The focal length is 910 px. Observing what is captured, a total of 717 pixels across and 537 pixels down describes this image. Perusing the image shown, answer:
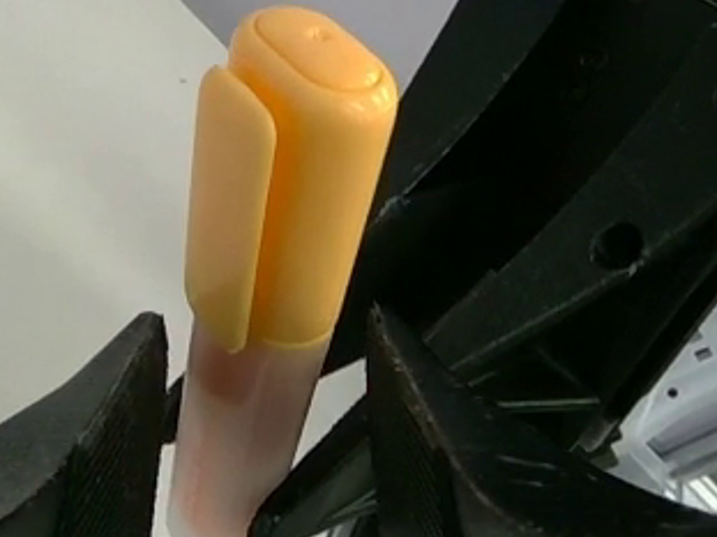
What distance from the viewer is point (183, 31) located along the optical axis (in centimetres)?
73.5

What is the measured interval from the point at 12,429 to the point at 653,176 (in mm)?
117

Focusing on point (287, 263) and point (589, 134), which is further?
point (589, 134)

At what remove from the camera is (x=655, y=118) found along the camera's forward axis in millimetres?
164

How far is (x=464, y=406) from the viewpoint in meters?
0.103

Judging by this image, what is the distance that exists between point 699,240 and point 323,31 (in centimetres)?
9.8

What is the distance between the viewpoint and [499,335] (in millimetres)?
162

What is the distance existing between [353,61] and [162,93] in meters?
0.595

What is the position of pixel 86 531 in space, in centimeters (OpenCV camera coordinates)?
(-2.4, 2.3, 8.0)

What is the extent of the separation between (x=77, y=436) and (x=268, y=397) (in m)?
0.043

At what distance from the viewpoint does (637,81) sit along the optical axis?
17.9 centimetres

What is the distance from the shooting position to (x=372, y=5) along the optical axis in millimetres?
782

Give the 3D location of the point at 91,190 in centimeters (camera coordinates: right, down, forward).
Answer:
(-17.0, -5.0, 56.0)

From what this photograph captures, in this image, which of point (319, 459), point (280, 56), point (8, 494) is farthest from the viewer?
point (319, 459)

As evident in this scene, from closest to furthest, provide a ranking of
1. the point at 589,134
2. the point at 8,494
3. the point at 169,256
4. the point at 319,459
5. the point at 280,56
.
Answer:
the point at 8,494 < the point at 280,56 < the point at 319,459 < the point at 589,134 < the point at 169,256

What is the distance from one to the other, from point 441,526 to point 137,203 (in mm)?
529

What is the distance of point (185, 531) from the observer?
6.16 inches

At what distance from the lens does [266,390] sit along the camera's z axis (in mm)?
130

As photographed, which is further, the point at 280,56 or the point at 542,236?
the point at 542,236

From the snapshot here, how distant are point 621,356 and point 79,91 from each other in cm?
50.2

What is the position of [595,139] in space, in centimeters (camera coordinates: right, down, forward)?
(4.7, -2.6, 18.6)

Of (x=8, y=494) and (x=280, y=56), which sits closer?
(x=8, y=494)

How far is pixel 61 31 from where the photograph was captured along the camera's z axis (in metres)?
0.622
